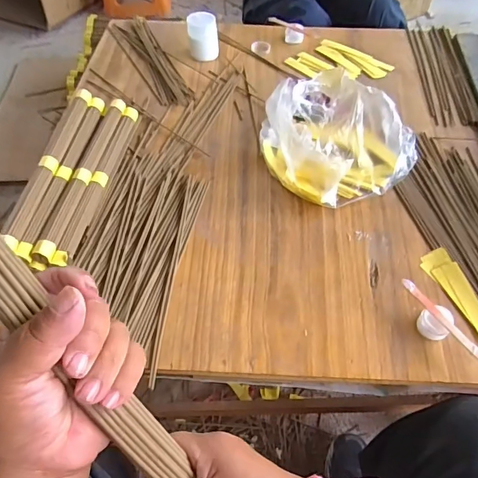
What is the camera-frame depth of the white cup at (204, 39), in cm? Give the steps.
Edges: (199, 11), (206, 62)
Actual size across the line of sight ≈ 9.8 cm
Apparent size = √((206 - 199)² + (62 - 11)²) = 51 px
Focal length ≈ 420 px
Distance from the camera = focal length · actual size / apparent size = 420 · 9.8 / 51 = 80.7 cm
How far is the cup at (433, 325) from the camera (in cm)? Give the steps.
Edges: (415, 323), (454, 323)
Actual size across the line of sight ≈ 4.6 cm
Apparent size = 454 - 415 = 39 px
Distance from the camera = focal length · actual size / apparent size = 420 · 4.6 / 39 = 49.5 cm
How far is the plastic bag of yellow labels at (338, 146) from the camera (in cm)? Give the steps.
Edges: (259, 138), (416, 138)
Actual size across the line of sight ≈ 23.4 cm
Apparent size = 416 - 259 = 157 px
Distance from the camera = focal length · actual size / apparent size = 420 · 23.4 / 157 = 62.6 cm
